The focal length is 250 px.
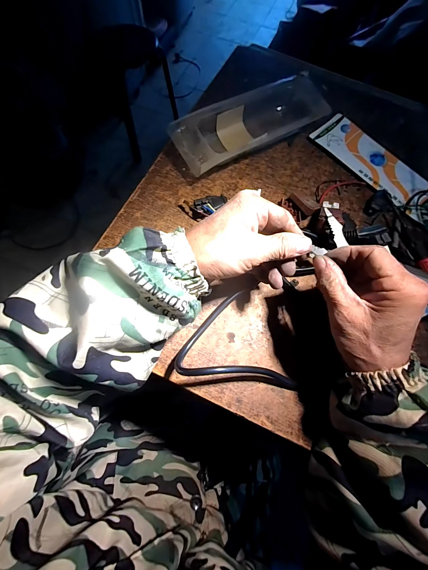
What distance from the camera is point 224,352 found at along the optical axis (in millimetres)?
294

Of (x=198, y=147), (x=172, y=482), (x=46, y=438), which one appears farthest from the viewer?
(x=172, y=482)

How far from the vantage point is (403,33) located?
3.406ft

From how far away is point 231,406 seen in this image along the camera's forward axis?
0.905 ft

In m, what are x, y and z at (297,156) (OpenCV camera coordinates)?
(0.135, -0.207, 0.397)

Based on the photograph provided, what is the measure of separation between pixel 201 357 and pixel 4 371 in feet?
0.59

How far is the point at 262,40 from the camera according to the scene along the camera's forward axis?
6.101ft

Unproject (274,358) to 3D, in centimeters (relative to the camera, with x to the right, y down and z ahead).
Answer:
(7.2, 8.8, 29.7)

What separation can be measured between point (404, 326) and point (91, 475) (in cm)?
50.0

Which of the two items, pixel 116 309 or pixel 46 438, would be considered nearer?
pixel 116 309

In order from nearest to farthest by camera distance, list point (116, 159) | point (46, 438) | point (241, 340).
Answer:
point (46, 438)
point (241, 340)
point (116, 159)

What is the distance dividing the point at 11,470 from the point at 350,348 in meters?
0.29

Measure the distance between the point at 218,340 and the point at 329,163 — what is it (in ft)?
1.09

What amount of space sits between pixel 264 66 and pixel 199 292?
0.49m

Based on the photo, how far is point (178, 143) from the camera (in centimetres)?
35.0

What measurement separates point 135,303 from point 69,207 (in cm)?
143.1

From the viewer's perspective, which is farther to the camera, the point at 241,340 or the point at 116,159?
the point at 116,159

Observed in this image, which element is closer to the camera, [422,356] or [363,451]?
[363,451]

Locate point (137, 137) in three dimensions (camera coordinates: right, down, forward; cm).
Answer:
(-42.0, -81.3, 135.8)

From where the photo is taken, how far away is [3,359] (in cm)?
20.3

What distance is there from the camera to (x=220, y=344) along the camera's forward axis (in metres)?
0.30

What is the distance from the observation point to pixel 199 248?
0.695 feet

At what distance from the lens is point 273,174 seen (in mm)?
382
